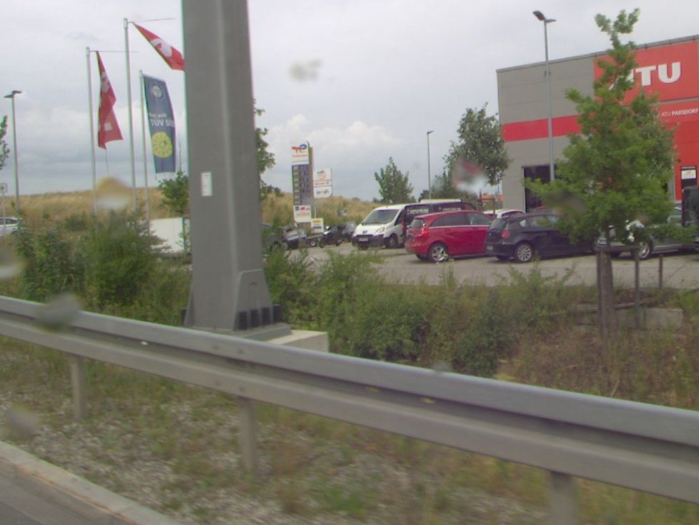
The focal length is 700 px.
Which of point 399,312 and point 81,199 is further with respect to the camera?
point 81,199

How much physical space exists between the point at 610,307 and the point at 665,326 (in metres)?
1.23

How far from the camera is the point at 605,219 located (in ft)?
34.6

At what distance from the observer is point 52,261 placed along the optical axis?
16341mm

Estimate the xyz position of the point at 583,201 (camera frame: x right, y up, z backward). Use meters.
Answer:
(3.76, 0.93, -10.76)

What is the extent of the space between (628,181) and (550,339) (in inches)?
132

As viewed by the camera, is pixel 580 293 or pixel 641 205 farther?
pixel 580 293

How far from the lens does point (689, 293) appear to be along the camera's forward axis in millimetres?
12464

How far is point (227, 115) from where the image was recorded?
6.46 metres

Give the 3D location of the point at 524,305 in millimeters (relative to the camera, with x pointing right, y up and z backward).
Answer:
(3601, -878, -14138)

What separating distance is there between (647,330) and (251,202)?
28.4ft

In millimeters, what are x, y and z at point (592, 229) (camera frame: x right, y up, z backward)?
(4073, 514, -11227)

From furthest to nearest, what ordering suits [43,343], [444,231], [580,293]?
[444,231], [580,293], [43,343]

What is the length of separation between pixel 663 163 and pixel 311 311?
12.8 meters

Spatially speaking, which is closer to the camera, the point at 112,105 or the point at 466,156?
the point at 466,156

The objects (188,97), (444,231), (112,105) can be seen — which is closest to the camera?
(188,97)

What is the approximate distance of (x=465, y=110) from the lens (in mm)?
25770

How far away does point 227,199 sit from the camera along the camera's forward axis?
6.50 m

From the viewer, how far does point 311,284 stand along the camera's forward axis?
1733 centimetres

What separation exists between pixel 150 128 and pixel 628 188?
2423 cm

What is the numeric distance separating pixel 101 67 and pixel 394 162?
102 feet

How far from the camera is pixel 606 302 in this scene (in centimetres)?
1136

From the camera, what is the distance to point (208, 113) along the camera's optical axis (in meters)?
6.56
